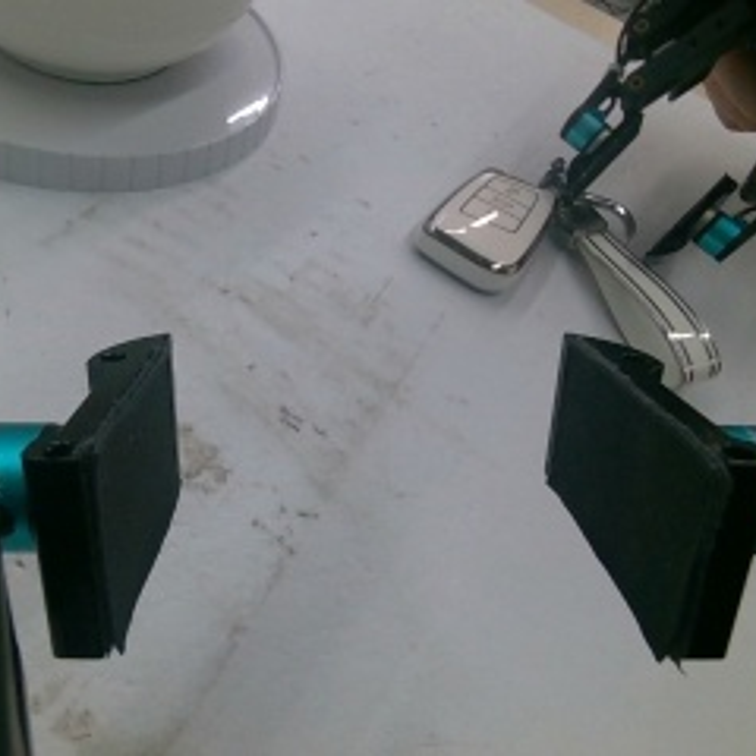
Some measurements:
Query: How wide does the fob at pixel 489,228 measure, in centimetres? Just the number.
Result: 3.8
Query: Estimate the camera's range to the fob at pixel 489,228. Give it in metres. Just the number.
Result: 0.261
